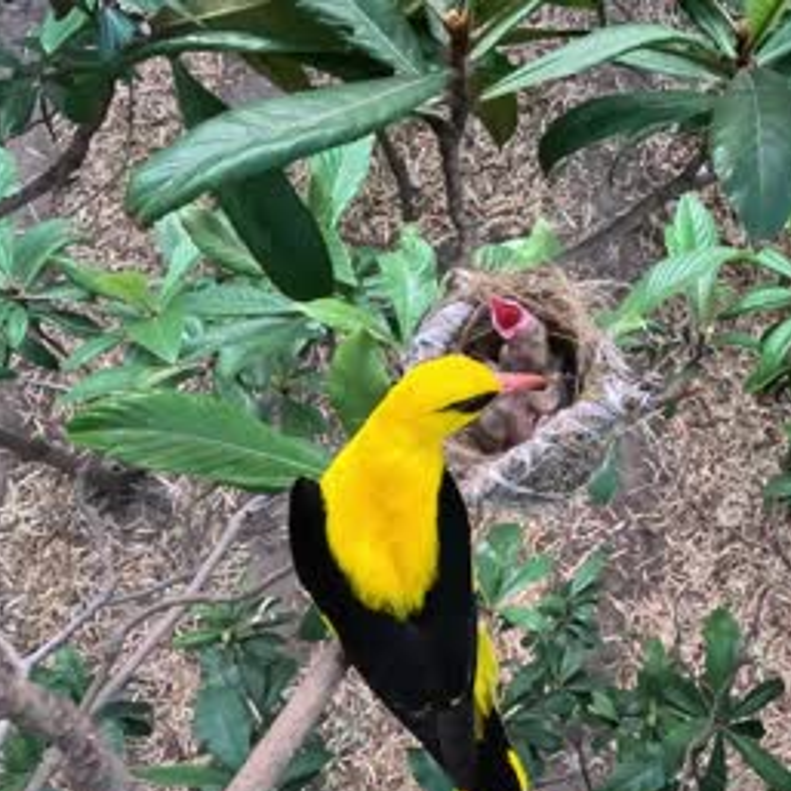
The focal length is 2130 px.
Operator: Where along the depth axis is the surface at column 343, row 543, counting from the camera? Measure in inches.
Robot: roughly 50.4 inches
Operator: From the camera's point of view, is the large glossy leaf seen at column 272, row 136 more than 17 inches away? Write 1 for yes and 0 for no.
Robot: 1
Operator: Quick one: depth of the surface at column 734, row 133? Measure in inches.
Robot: roughly 37.3 inches
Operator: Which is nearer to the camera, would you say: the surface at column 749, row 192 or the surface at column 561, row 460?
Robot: the surface at column 749, row 192
